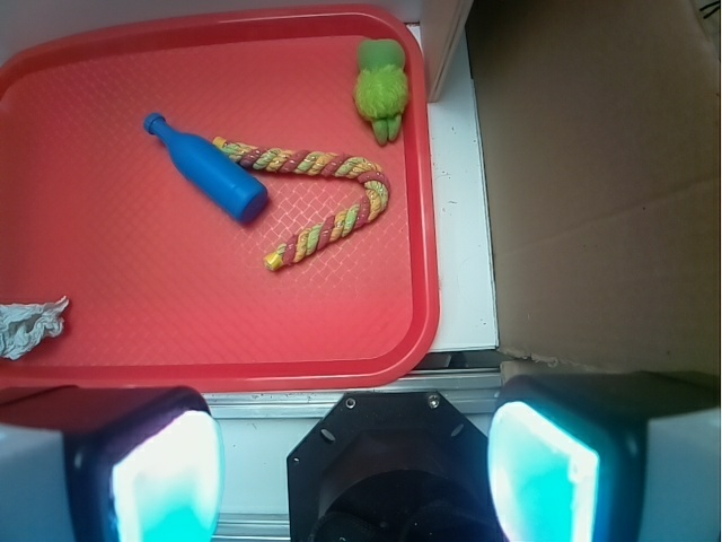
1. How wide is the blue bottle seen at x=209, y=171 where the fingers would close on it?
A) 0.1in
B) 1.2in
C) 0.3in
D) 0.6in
B)
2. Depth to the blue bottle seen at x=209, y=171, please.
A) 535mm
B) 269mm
B)
